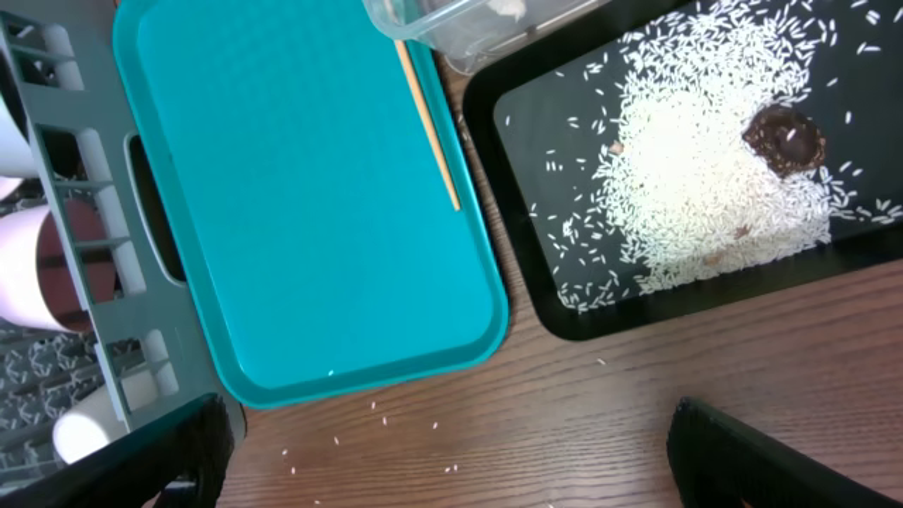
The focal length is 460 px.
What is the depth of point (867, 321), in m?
0.27
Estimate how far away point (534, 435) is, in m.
0.35
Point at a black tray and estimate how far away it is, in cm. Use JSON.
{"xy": [867, 246], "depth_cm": 25.6}
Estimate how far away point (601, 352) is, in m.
0.33
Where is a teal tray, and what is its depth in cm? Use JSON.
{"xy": [346, 287], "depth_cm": 39.5}
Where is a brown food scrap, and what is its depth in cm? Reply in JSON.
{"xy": [785, 138], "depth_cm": 25.5}
